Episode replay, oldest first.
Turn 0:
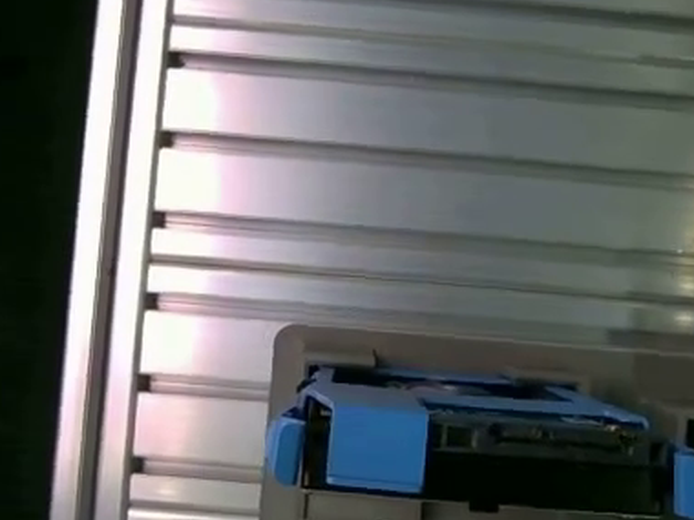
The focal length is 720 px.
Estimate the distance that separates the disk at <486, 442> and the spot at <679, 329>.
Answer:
7.9 inches.
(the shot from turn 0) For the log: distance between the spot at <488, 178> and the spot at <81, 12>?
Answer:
39.3 inches.
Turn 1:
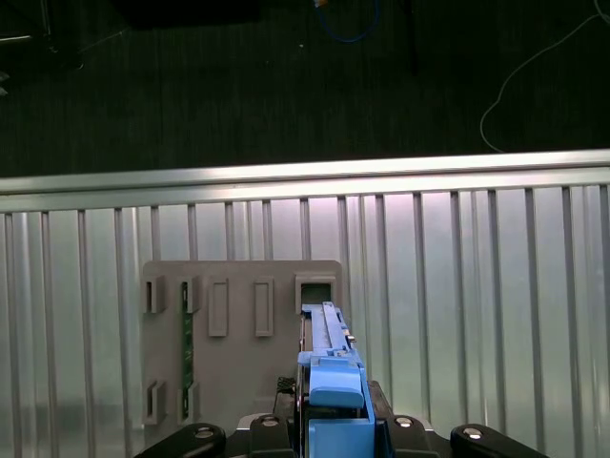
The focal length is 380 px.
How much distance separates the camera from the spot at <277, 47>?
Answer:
47.5 inches.
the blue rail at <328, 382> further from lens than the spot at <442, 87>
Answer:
Nope.
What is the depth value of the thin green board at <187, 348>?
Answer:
14.8 inches.
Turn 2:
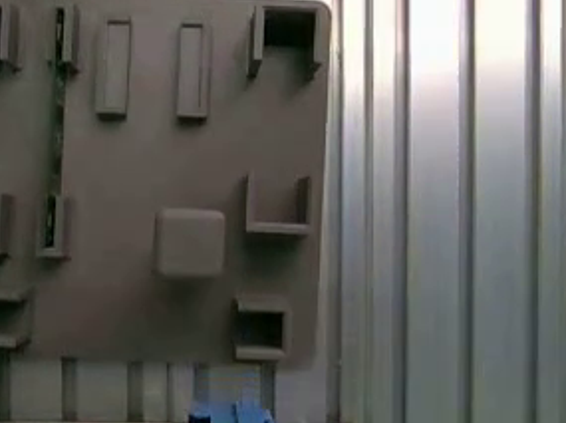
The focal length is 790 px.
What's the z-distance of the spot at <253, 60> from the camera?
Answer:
17.3 inches.
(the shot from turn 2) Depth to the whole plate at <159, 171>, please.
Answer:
18.1 inches.
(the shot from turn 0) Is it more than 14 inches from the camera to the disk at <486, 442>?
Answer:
Nope.
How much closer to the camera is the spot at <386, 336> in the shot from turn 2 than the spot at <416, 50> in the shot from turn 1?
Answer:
28.9 inches.
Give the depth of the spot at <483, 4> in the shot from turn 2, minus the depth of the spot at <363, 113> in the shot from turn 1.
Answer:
-28.1 inches.
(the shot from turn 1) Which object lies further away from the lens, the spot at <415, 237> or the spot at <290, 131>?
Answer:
The spot at <290, 131>.
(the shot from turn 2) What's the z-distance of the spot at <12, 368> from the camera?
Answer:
17.8 inches.
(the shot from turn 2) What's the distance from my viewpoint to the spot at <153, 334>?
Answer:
18.0 inches.
